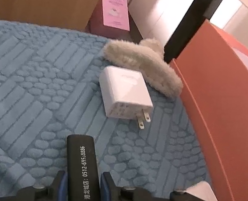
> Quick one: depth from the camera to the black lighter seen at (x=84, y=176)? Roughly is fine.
6 inches
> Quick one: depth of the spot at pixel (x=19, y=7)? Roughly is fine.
31 inches
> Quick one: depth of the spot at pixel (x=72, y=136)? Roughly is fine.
7 inches
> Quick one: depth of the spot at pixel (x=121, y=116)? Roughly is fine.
10 inches
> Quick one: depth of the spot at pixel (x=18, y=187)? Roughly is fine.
6 inches
